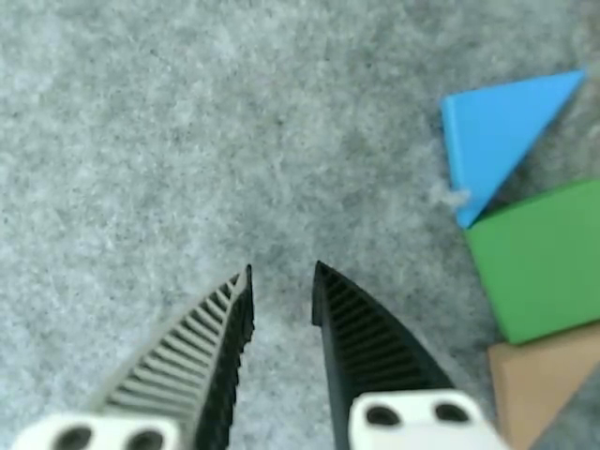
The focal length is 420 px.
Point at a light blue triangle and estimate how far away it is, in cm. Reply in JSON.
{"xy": [497, 136], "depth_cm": 10.6}
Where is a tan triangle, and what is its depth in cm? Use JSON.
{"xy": [539, 384], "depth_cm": 11.6}
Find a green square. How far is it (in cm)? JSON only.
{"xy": [544, 258], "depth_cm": 11.1}
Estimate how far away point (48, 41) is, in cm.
12.2
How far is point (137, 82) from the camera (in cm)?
12.2
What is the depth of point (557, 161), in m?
0.12
